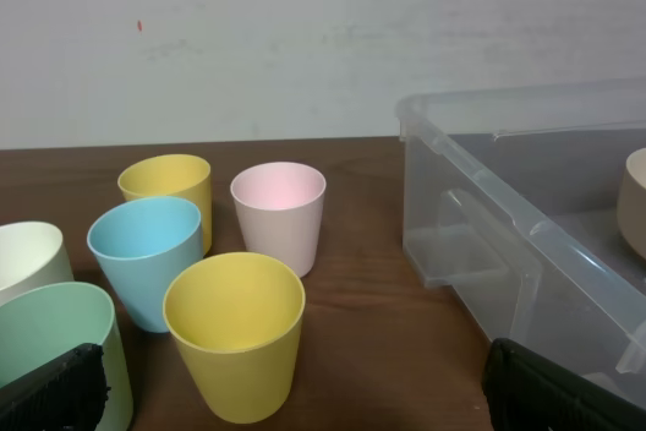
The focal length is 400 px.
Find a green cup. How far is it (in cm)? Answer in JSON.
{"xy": [59, 317], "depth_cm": 23.3}
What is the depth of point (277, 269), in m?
0.23
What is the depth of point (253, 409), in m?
0.23
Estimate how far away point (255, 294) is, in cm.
25.1
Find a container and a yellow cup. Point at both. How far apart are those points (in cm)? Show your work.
Container: at (519, 152), depth ≈ 35.2 cm
Yellow cup: at (236, 295), depth ≈ 25.2 cm
Gap in the image plane ≈ 26.3 cm
Depth gap = 35.2 - 25.2 = 10.0 cm
Straight-line distance = sqrt(gap in the image plane^2 + depth gap^2) = sqrt(26.3^2 + 10.0^2) = 28.1 cm
